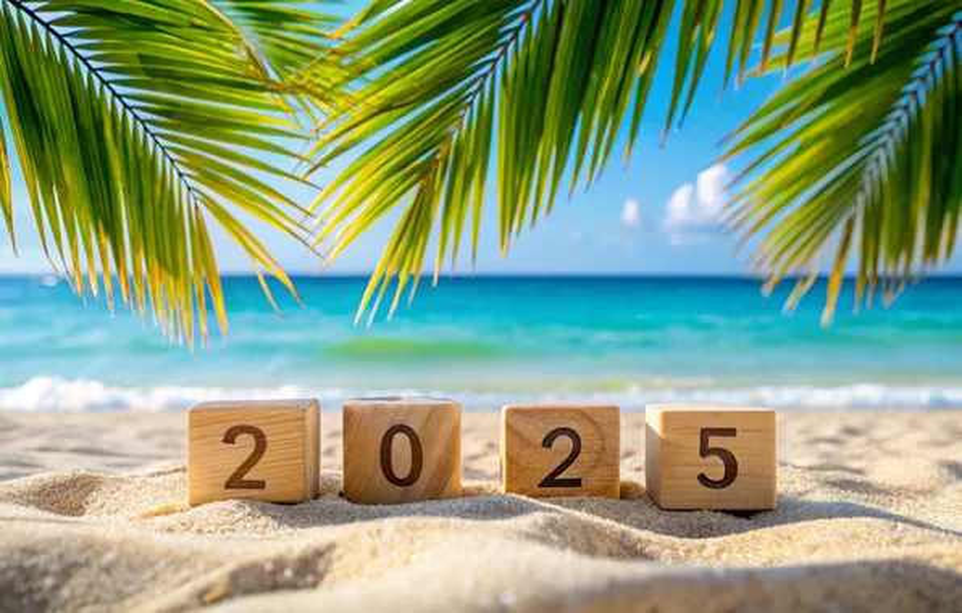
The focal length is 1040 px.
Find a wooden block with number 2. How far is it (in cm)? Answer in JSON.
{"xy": [254, 450], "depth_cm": 43.5}
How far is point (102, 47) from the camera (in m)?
0.410
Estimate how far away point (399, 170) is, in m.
0.388
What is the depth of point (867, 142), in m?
0.431
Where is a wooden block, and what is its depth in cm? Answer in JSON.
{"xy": [711, 457], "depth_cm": 44.7}
